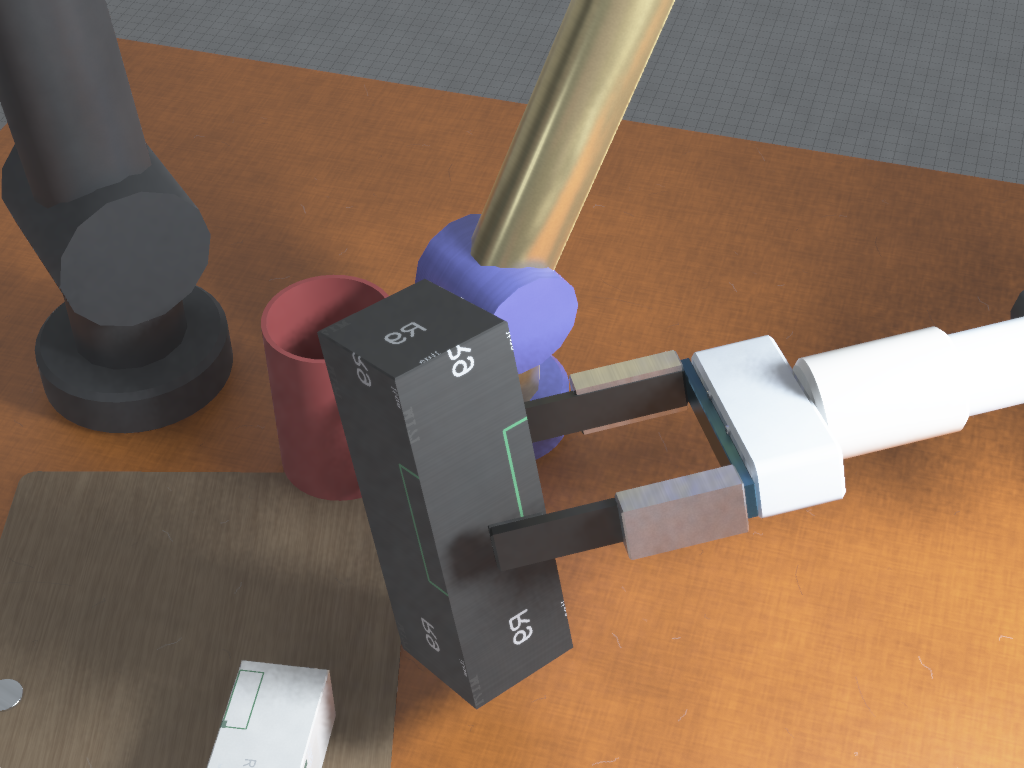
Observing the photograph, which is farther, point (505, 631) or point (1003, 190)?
point (1003, 190)

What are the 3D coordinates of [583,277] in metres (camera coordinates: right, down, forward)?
(0.050, -0.074, 1.169)

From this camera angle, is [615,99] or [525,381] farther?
[525,381]

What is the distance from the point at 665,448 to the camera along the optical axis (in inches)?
41.18

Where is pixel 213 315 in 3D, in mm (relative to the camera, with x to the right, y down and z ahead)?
(-194, -45, 1091)

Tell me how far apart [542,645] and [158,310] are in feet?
1.09

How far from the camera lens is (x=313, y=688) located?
0.86 m

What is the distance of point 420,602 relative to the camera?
2.750 ft

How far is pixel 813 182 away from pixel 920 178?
0.262ft

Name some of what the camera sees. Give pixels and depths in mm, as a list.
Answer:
- box (447, 484): 778 mm

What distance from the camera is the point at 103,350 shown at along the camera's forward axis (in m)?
1.04

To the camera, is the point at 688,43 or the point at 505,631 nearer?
the point at 505,631

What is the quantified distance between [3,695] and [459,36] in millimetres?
1897

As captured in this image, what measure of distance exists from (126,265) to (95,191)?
0.05m

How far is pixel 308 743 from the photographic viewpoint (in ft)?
2.75

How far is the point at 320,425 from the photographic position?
0.97 metres

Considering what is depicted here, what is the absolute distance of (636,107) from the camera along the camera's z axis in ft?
8.21

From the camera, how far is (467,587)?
2.652 feet
